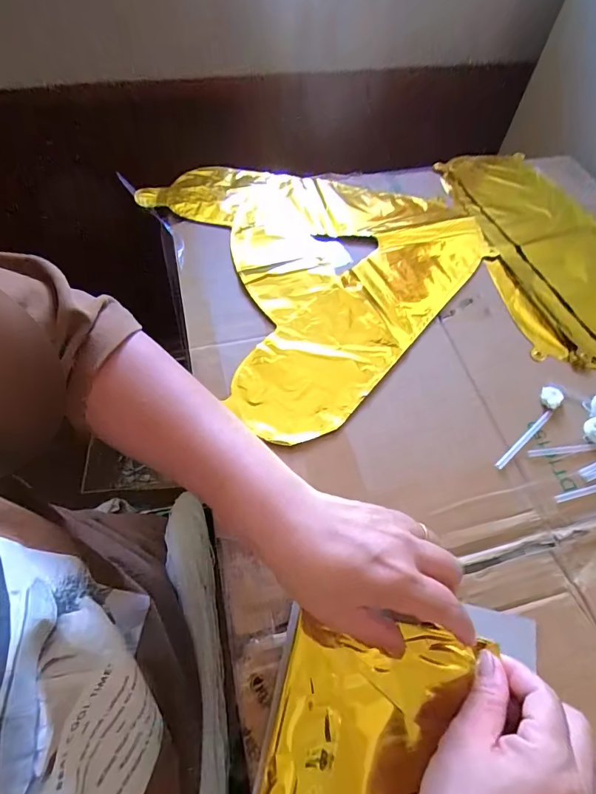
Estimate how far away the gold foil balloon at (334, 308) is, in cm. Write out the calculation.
Edge pixels: (140, 206), (452, 206)
Physical span ≈ 34.8 cm
Span in the image = 452 − 140 = 312 px
Focal length ≈ 420 px
Depth = focal length × physical span ÷ span in the image = 420 × 34.8 ÷ 312 = 46.8 cm
